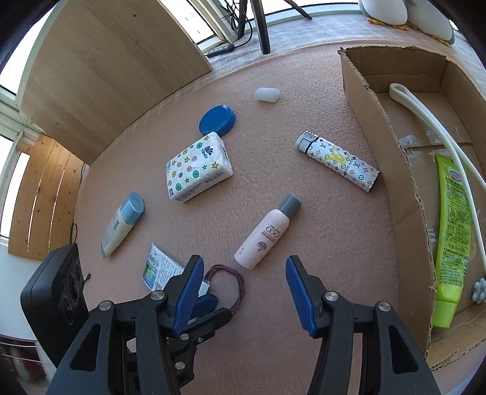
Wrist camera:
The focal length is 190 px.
Query: From the camera's view, to catch the patterned lighter before it topples sideways into the light blue cap at (132, 207), put the support on its left or right side?
Result: Left
Query: A curtain drawn sideways across the camera's view hides the lotion bottle at (269, 231) sooner than the light blue cap at (132, 207). Was it drawn from the left or right?
Result: Right
Query: Assuming they are the same real size, which would fill less of this camera's frame, the light blue cap at (132, 207) or the patterned lighter?
Result: The light blue cap
Query: If this photo were flipped top-to-bottom, on which side would the patterned lighter appear, left or right?
Result: Right
Query: Once the picture is rotated 180 degrees, which would have the smaller top-origin y pixel value, the lotion bottle at (269, 231) or the patterned lighter?
Result: The lotion bottle
Query: Would it be a mistake to say the light blue cap at (132, 207) is farther from the camera than the lotion bottle at (269, 231)?
Result: No
